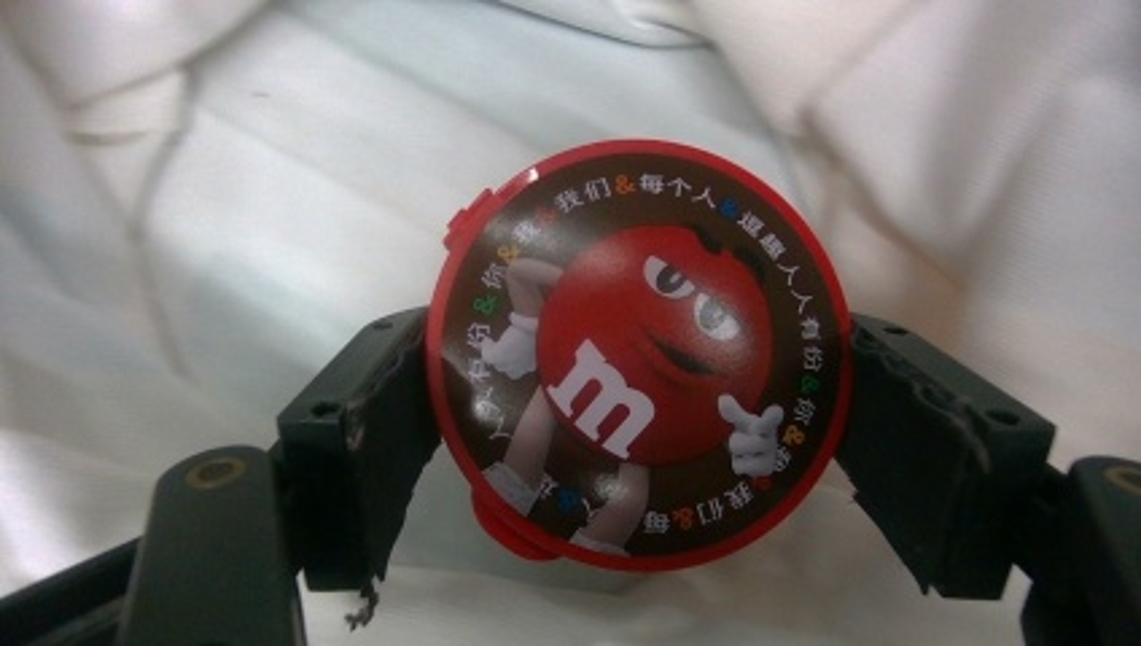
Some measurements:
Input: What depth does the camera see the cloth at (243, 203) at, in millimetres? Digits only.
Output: 157
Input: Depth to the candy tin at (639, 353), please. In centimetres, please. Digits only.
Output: 8.8
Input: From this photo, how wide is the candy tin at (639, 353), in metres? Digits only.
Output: 0.064
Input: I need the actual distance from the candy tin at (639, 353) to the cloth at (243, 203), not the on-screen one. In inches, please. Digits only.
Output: 5.0
